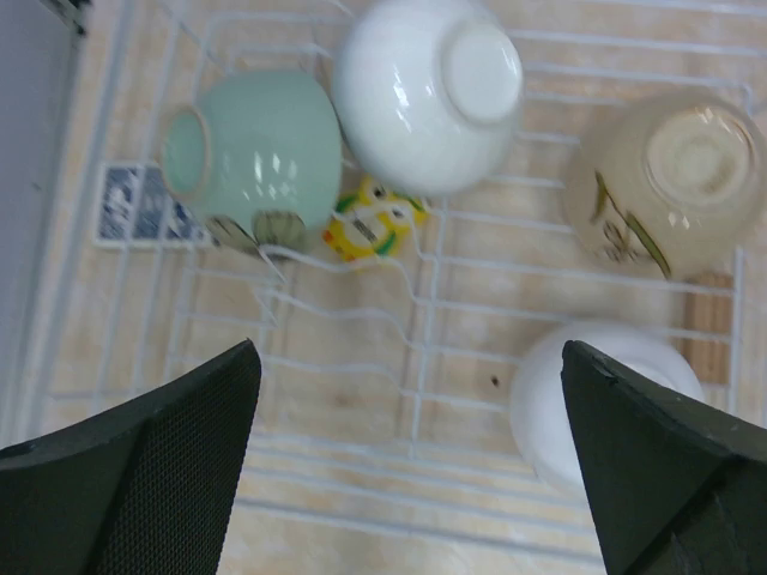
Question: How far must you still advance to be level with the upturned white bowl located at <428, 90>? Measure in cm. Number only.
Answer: 15.9

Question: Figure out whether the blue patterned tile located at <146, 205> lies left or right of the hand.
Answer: left

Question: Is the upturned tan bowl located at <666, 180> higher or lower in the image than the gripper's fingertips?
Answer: higher

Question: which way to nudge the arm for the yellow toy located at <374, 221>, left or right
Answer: left

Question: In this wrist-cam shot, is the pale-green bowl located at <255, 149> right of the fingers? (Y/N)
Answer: N

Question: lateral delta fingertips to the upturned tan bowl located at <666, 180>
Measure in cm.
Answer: 13.5 to the right

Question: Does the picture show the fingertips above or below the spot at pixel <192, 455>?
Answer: above

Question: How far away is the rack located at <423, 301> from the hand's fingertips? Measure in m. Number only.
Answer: 0.211

